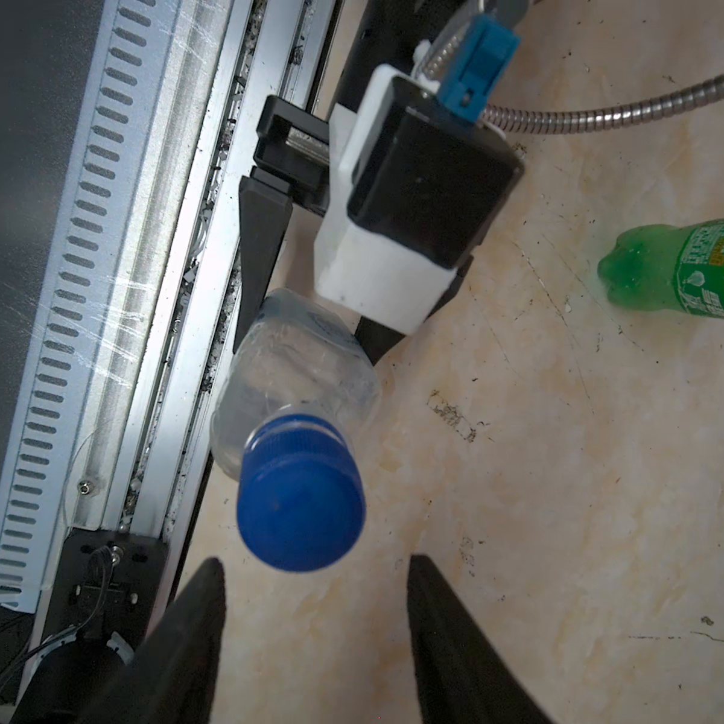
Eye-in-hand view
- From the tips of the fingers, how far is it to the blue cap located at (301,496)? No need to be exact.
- About 2 cm
